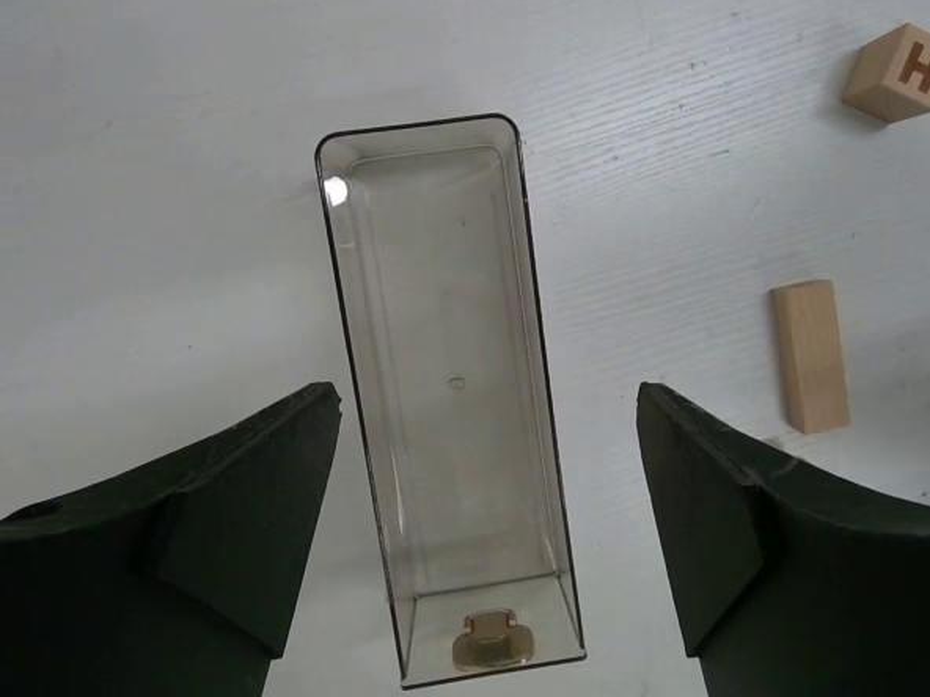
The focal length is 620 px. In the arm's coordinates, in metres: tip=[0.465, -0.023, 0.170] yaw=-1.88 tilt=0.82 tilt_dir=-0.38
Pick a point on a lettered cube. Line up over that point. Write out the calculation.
Lettered cube: pixel (900, 72)
Spot straight below the gripper: (475, 340)
Error right in the image ≈ 0.193 m
Error up in the image ≈ 0.122 m
Image right, in the arm's axes = (cos(yaw), sin(yaw)) = (cos(-1.88), sin(-1.88)) = (-0.304, -0.953)
Image up, in the arm's axes = (-sin(yaw), cos(yaw)) = (0.953, -0.304)
Move = error right · image right + error up · image up = 0.193 · (-0.304, -0.953) + 0.122 · (0.953, -0.304) = (0.058, -0.221) m
Target = tip + move = (0.465, -0.023) + (0.058, -0.221) = (0.523, -0.244) m
Length of the move = √(0.058² + (-0.221)²) = 0.228 m
Already lined up (within 0.02 m)? 0.228 ≥ 0.02, so no
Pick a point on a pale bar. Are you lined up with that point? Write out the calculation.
Pale bar: pixel (809, 355)
Spot straight below the gripper: (475, 340)
Error right in the image ≈ 0.166 m
Error up in the image ≈ -0.009 m
Image right, in the arm's axes = (cos(yaw), sin(yaw)) = (cos(-1.88), sin(-1.88)) = (-0.304, -0.953)
Image up, in the arm's axes = (-sin(yaw), cos(yaw)) = (0.953, -0.304)
Move = error right · image right + error up · image up = 0.166 · (-0.304, -0.953) + (-0.009) · (0.953, -0.304) = (-0.059, -0.155) m
Target = tip + move = (0.465, -0.023) + (-0.059, -0.155) = (0.406, -0.178) m
Length of the move = √((-0.059)² + (-0.155)²) = 0.166 m
Lined up (within 0.02 m)? 0.166 ≥ 0.02, so no
